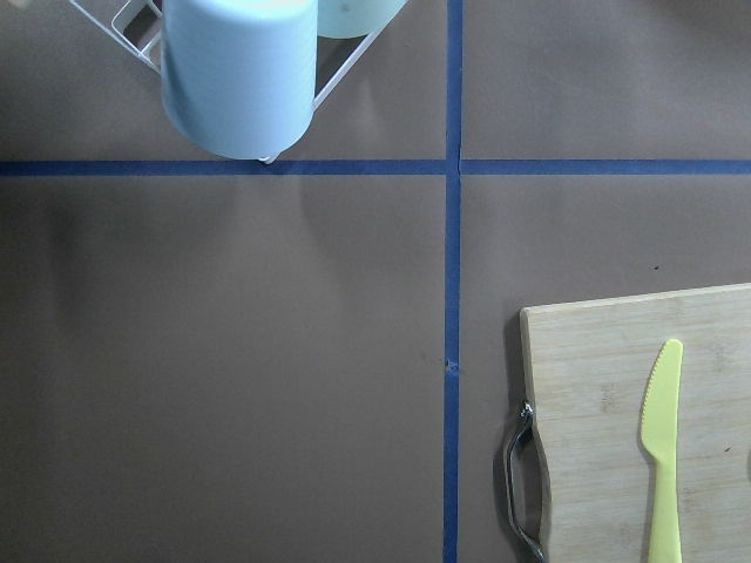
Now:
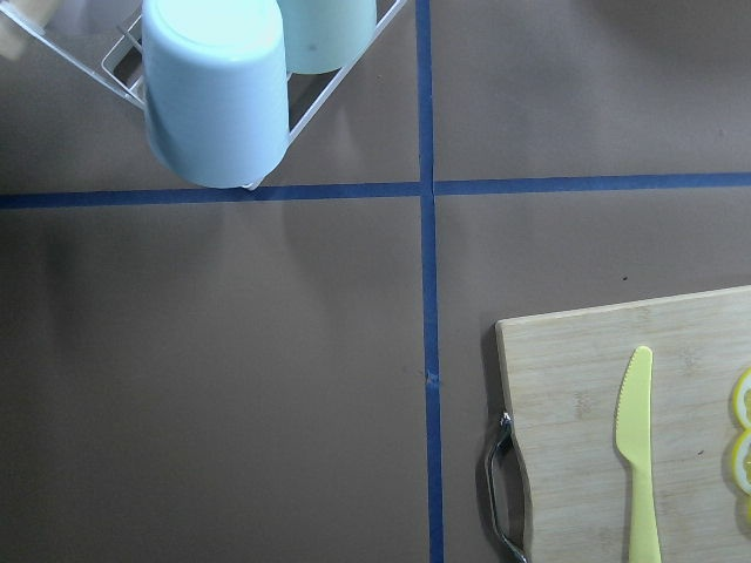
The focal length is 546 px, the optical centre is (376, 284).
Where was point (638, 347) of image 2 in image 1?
[669, 340]
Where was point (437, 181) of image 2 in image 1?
[463, 159]
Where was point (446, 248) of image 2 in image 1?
[471, 230]
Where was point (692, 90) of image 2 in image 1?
[736, 71]
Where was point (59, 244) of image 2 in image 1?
[63, 215]
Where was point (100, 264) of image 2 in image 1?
[106, 237]
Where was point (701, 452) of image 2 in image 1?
[727, 449]
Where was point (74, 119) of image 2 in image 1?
[80, 82]
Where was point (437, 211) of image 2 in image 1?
[462, 191]
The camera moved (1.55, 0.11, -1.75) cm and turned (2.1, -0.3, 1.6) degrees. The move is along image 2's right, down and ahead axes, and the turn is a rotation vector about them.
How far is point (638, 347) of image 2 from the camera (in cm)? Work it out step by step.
Same point in image 1: (669, 340)
Lens distortion: small
With the camera's turn undone = (669, 340) rotated by (-2.1, 0.3, -1.6) degrees = (676, 352)
Parallax in x = 676 - 638 = 38 px
Pixels from centre = 676 - 376 = 300 px
Depth = (focal length · move right - pixels from centre · move ahead) / parallax = (546 · 1.55 - 300 · (-1.75)) / 38 = (846.3 - (-525)) / 38 = 1371.3 / 38 = 36.1 cm
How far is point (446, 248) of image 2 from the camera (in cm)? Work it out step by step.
Same point in image 1: (471, 230)
Lens distortion: small
With the camera's turn undone = (471, 230) rotated by (-2.1, 0.3, -1.6) degrees = (472, 247)
Parallax in x = 472 - 446 = 26 px
Pixels from centre = 472 - 376 = 96 px
Depth = (focal length · move right - pixels from centre · move ahead) / parallax = (546 · 1.55 - 96 · (-1.75)) / 26 = (846.3 - (-168)) / 26 = 1014.3 / 26 = 39.0 cm
